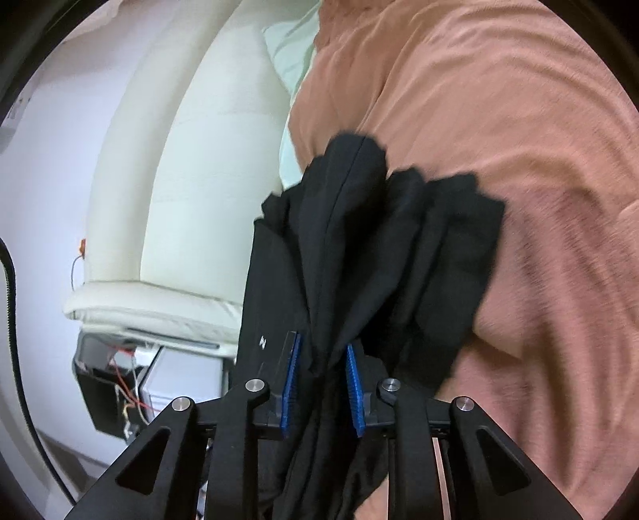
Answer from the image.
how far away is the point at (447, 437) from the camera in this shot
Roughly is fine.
Close to 6 centimeters.
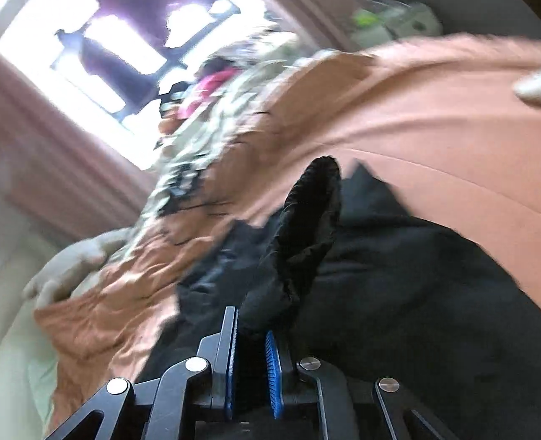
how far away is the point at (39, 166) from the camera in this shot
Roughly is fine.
Close to 104 centimeters.
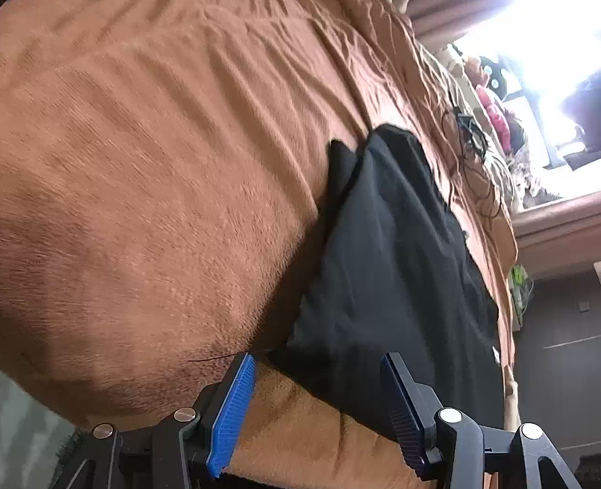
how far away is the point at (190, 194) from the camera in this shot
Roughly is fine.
Close to 14 centimeters.
